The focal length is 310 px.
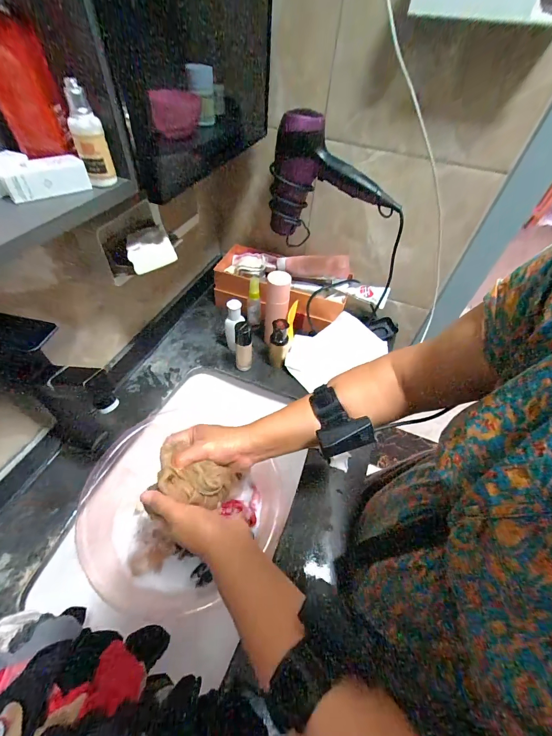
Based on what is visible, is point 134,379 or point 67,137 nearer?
point 67,137

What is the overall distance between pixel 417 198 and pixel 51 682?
820mm

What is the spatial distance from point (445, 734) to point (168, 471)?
1.065ft

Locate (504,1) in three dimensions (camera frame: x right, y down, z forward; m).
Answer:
(0.341, -0.545, 0.460)

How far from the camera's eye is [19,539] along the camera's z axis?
44.5 centimetres

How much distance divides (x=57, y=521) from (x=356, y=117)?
32.19 inches

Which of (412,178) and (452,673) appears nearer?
(452,673)

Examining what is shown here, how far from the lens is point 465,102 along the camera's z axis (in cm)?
49.5

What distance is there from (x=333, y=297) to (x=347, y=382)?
34.0cm

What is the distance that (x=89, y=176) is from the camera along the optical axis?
1.068ft

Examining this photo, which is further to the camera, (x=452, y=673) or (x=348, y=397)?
(x=348, y=397)

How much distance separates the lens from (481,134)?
1.688 feet

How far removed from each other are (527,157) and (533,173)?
0.03 metres

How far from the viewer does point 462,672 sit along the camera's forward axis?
217 millimetres

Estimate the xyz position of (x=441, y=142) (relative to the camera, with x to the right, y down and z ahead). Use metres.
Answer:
(0.280, -0.383, 0.524)

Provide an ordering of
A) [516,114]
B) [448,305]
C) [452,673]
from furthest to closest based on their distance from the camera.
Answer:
[448,305], [516,114], [452,673]

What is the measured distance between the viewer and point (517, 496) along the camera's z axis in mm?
215

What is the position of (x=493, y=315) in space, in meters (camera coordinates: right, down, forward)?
(0.195, -0.047, 0.277)

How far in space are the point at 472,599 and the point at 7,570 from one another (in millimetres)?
556

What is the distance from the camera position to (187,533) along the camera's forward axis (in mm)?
337

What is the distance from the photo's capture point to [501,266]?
0.64m

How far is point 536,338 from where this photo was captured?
0.772 ft

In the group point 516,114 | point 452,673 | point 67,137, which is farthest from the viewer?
point 516,114
